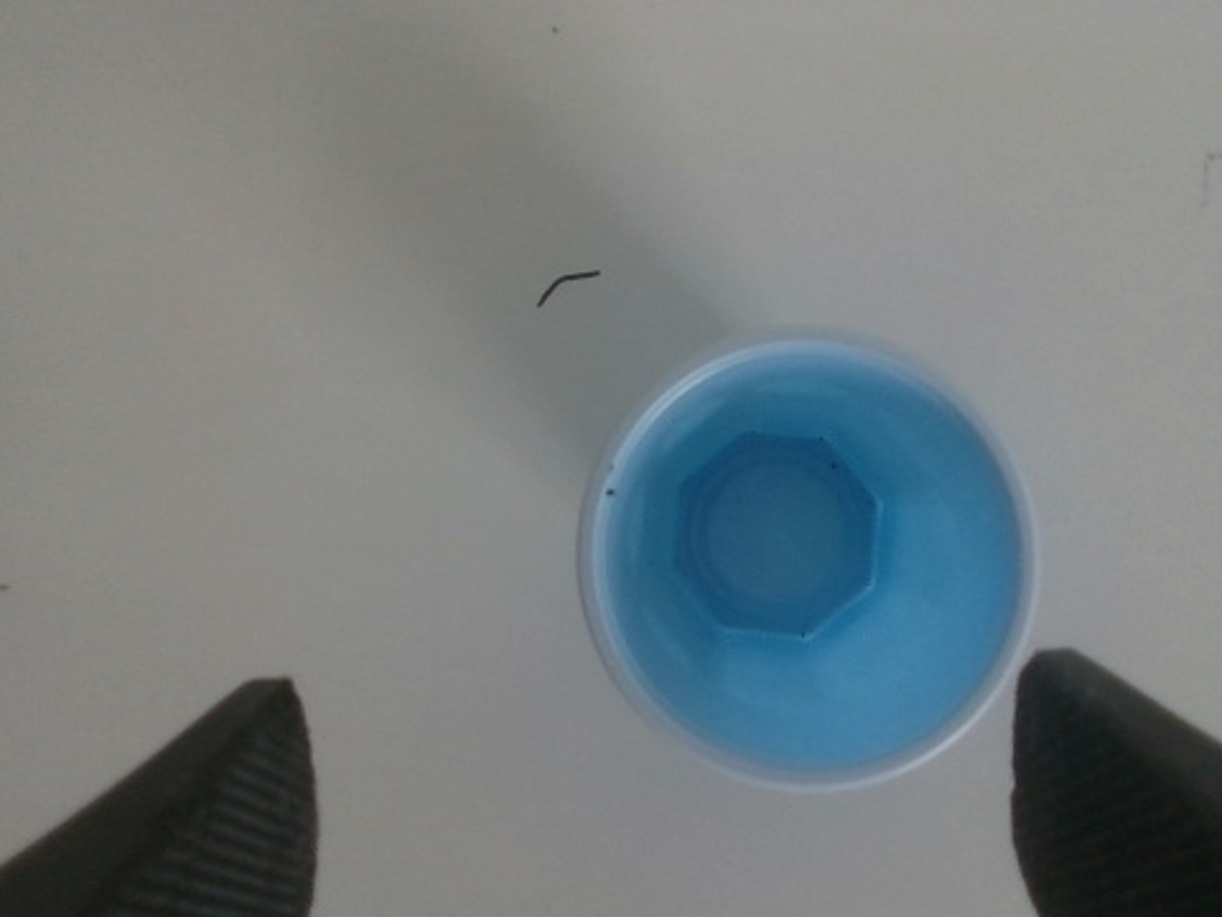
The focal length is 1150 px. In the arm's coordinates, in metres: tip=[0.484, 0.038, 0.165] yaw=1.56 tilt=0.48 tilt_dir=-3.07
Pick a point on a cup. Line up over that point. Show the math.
Cup: pixel (808, 561)
Spot straight below the gripper: (688, 685)
Error right in the image ≈ 0.026 m
Error up in the image ≈ 0.017 m
Image right, in the arm's axes = (cos(yaw), sin(yaw)) = (cos(1.56), sin(1.56)) = (0.011, 1.000)
Image up, in the arm's axes = (-sin(yaw), cos(yaw)) = (-1.000, 0.011)
Move = error right × image right + error up × image up = 0.026 × (0.011, 1.000) + 0.017 × (-1.000, 0.011) = (-0.017, 0.026) m
Goal = tip + move = (0.484, 0.038) + (-0.017, 0.026) = (0.467, 0.064) m
Distance to move = √((-0.017)² + 0.026²) = 0.031 m
Lined up before the move (within 0.02 m)? 0.031 ≥ 0.02, so no
